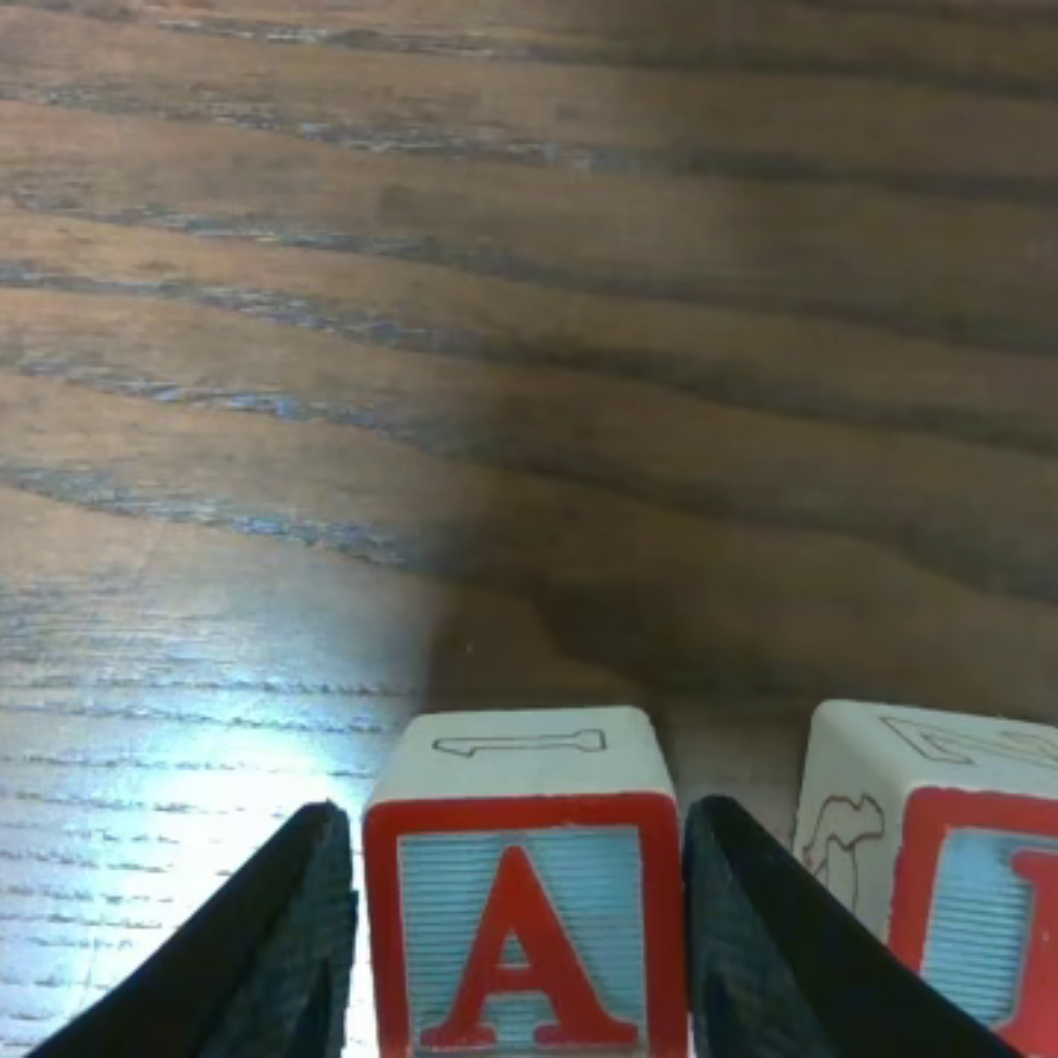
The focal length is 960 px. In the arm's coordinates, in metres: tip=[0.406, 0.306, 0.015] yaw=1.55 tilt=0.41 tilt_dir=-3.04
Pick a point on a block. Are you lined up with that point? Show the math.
Block: at (524, 886)
Where the gripper would land: (503, 874)
Offset right in the image ≈ 0.002 m
Offset up in the image ≈ 0.002 m
Image right, in the arm's axes = (cos(yaw), sin(yaw)) = (cos(1.55), sin(1.55)) = (0.021, 1.000)
Image up, in the arm's axes = (-sin(yaw), cos(yaw)) = (-1.000, 0.021)
Move = offset right * image right + offset up * image up = 0.002 * (0.021, 1.000) + 0.002 * (-1.000, 0.021) = (-0.002, 0.002) m
New position = tip + move = (0.406, 0.306) + (-0.002, 0.002) = (0.404, 0.308) m
Distance to move = sqrt((-0.002)^2 + 0.002^2) = 0.003 m
Lined up (within 0.02 m)? 0.003 < 0.02, so yes
